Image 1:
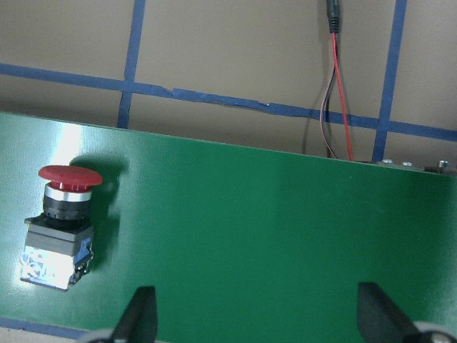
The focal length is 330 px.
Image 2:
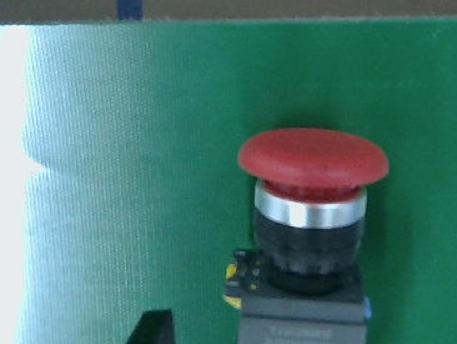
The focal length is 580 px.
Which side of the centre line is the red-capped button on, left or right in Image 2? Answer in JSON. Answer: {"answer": "right"}
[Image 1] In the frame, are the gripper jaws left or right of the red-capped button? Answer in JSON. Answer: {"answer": "right"}
